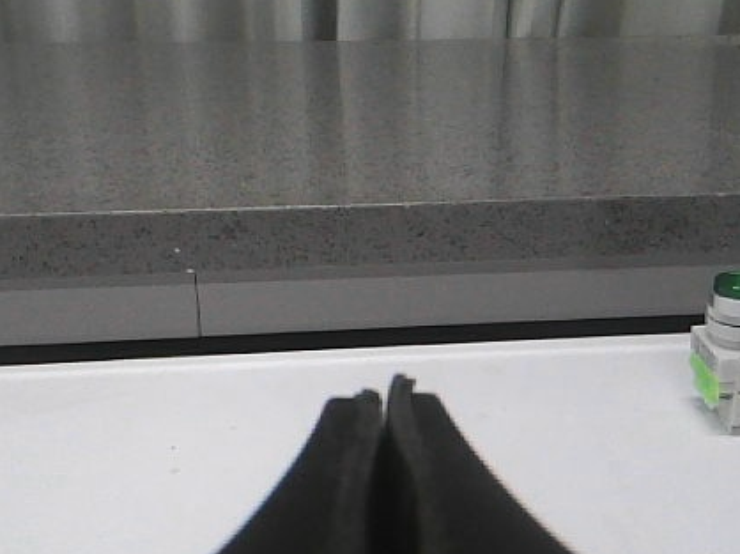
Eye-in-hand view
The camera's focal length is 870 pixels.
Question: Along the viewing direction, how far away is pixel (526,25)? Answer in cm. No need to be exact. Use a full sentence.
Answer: The camera is separated from pixel (526,25) by 109cm.

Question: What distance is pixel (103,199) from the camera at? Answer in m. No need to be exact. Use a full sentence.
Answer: Pixel (103,199) has a depth from the camera of 0.52m.

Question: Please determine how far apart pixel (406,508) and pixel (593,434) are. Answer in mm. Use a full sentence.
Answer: From pixel (406,508) to pixel (593,434) it is 384mm.

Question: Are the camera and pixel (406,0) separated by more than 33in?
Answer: yes

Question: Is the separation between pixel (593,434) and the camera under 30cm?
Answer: no

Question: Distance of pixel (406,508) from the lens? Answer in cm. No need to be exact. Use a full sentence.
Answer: Measured from the camera, pixel (406,508) is 10cm away.

